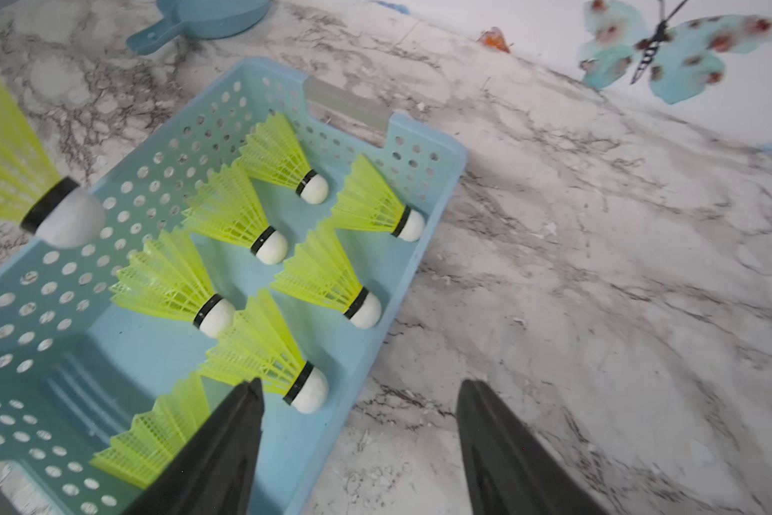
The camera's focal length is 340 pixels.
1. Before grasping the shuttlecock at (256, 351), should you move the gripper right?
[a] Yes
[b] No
b
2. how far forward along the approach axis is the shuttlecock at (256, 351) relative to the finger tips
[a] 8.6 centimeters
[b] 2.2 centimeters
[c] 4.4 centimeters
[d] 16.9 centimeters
a
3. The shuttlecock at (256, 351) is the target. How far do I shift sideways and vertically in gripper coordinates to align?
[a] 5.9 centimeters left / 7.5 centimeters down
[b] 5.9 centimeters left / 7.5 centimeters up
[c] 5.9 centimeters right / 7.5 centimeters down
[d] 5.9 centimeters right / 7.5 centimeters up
a
